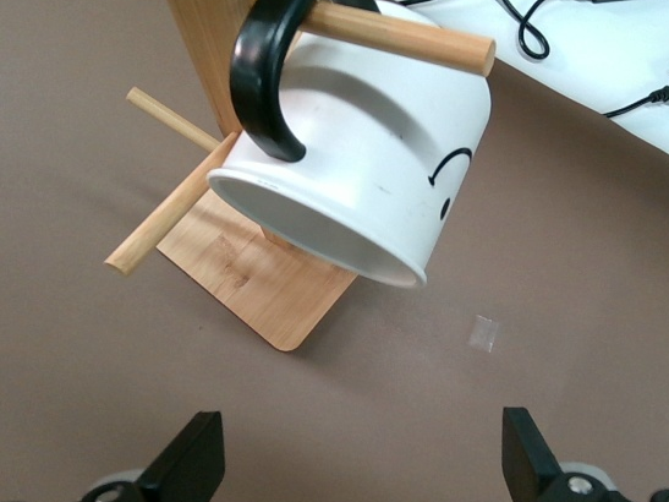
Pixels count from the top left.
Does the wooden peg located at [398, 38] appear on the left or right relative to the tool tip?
Right, I think.
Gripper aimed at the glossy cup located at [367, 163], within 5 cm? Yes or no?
No.
